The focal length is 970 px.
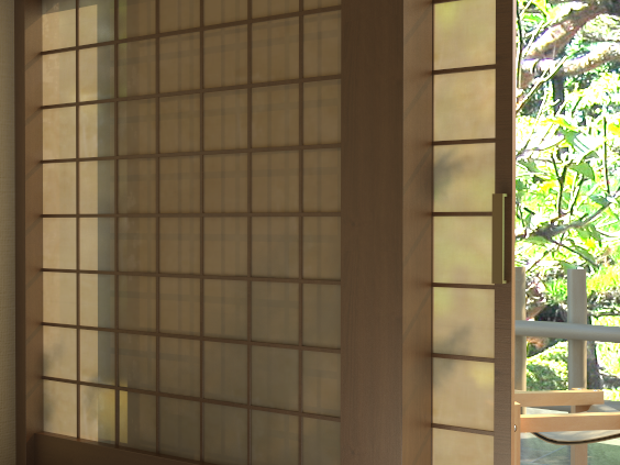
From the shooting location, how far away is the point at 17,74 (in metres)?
4.56

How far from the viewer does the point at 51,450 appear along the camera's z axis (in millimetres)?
4500

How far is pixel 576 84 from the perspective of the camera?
894 centimetres

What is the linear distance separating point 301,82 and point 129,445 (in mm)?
1761

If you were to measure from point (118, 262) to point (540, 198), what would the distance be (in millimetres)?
5631

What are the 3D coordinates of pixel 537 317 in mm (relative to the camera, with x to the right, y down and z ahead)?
(2135, 796, 9054)

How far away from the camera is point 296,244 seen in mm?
3677

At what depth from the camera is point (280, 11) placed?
372 centimetres

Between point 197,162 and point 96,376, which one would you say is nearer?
point 197,162

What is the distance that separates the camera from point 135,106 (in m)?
4.21

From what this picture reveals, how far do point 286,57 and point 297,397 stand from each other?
1.28 meters

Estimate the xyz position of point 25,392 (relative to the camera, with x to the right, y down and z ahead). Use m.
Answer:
(-1.29, 0.73, 4.54)

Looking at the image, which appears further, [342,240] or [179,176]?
[179,176]

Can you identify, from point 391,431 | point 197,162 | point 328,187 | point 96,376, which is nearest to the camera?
point 391,431

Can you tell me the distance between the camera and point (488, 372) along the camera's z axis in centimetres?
330

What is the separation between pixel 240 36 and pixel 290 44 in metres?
0.26

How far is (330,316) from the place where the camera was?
3580 millimetres

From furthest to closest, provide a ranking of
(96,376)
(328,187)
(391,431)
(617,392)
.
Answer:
(617,392) → (96,376) → (328,187) → (391,431)

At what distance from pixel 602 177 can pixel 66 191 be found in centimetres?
581

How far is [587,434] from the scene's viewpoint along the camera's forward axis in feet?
12.9

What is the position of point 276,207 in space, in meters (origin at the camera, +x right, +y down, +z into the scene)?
(-0.13, -0.10, 3.73)

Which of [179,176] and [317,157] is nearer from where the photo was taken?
[317,157]

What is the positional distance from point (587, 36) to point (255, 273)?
6.14 metres
